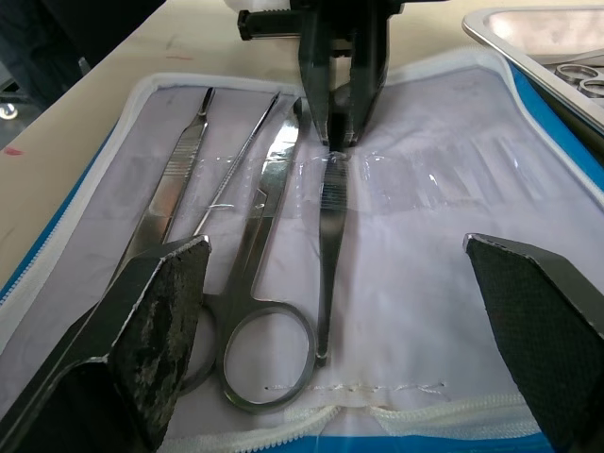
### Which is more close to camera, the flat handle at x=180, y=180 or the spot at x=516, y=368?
The spot at x=516, y=368.

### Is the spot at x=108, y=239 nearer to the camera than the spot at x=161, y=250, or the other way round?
That would be the spot at x=161, y=250.

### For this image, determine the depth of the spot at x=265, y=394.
83 mm, roughly.

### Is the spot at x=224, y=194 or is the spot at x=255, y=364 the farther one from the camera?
The spot at x=224, y=194 is the farther one.

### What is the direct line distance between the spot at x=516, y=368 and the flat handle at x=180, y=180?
Approximately 111 mm.

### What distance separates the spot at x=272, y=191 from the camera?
The spot at x=272, y=191 sits about 125 mm away.

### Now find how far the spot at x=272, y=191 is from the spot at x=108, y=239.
Roughly 53 mm in a straight line.

